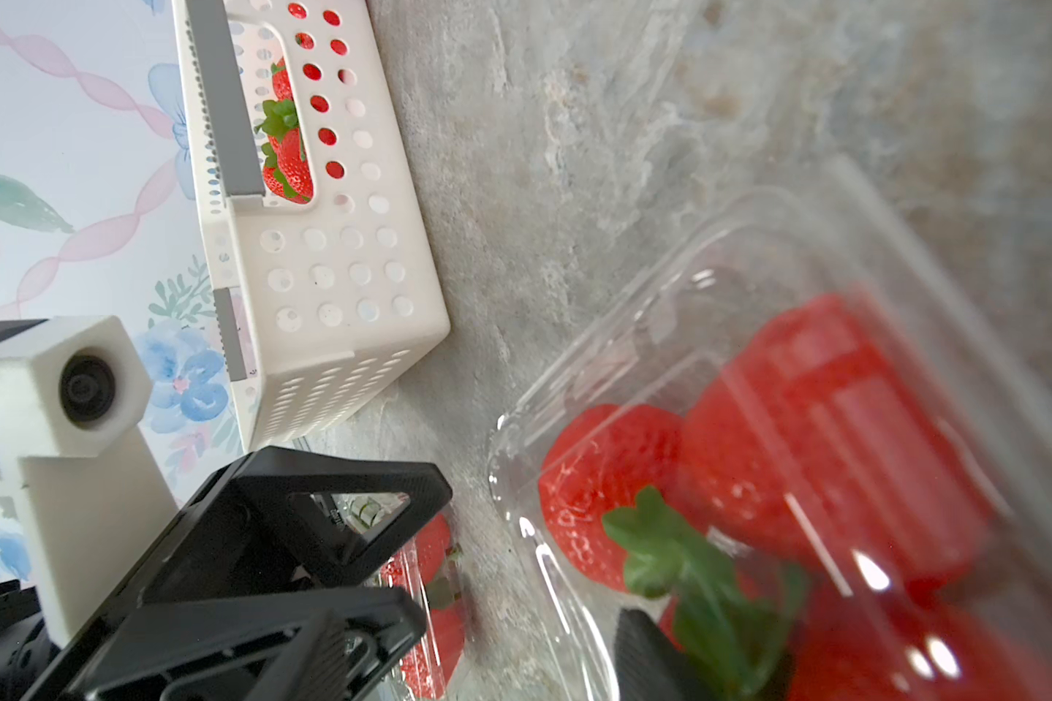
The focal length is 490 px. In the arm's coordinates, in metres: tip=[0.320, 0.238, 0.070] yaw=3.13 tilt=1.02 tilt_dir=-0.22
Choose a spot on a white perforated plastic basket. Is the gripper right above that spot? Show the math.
White perforated plastic basket: at (322, 272)
Spot straight below the gripper: (599, 580)
Gap right in the picture ≈ -0.135 m
Gap up in the picture ≈ 0.049 m
Picture right, in the arm's axes = (cos(yaw), sin(yaw)) = (cos(3.13), sin(3.13)) = (-1.000, 0.012)
Picture up, in the arm's axes = (-sin(yaw), cos(yaw)) = (-0.012, -1.000)
Move = gap right * picture right + gap up * picture up = -0.135 * (-1.000, 0.012) + 0.049 * (-0.012, -1.000) = (0.134, -0.051) m
Target = tip + move = (0.320, 0.238) + (0.134, -0.051) = (0.454, 0.187) m
Distance to move = sqrt(0.134^2 + (-0.051)^2) = 0.143 m
Lined up (within 0.02 m)? 0.143 >= 0.02, so no
